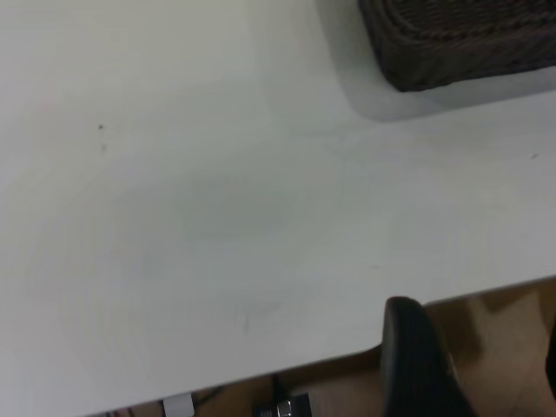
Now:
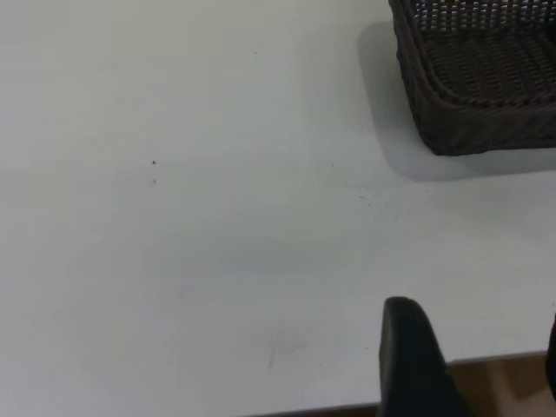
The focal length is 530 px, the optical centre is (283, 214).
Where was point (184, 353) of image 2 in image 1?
[159, 324]
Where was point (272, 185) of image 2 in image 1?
[232, 139]
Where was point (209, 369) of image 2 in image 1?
[186, 338]
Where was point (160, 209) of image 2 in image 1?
[115, 176]
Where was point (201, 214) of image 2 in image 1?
[159, 177]
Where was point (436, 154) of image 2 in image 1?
[400, 90]
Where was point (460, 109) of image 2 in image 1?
[422, 44]
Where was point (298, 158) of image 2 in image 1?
[256, 108]
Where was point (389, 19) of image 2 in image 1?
out of view
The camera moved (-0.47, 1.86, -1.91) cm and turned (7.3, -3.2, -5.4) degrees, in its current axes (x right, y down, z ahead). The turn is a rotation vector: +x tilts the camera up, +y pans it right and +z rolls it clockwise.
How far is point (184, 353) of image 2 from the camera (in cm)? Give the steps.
Same point in image 1: (159, 324)
Lens distortion: small
Corrected for the turn = (159, 324) rotated by (-7.3, 3.2, 5.4) degrees = (173, 384)
Parallax in y = 384 - 353 = 31 px
Pixels from centre = 384 - 214 = 170 px
Depth = (focal length * move down - pixels from centre * move ahead) / parallax = (530 * 1.86 - 170 * (-1.91)) / 31 = (985.8 - (-324.7)) / 31 = 1310.5 / 31 = 42.3 cm
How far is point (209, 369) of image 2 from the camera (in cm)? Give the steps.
Same point in image 1: (186, 338)
Lens distortion: small
Corrected for the turn = (186, 338) rotated by (-7.3, 3.2, 5.4) degrees = (198, 401)
Parallax in y = 401 - 369 = 32 px
Pixels from centre = 401 - 214 = 187 px
Depth = (focal length * move down - pixels from centre * move ahead) / parallax = (530 * 1.86 - 187 * (-1.91)) / 32 = (985.8 - (-357.17)) / 32 = 1342.97 / 32 = 42.0 cm
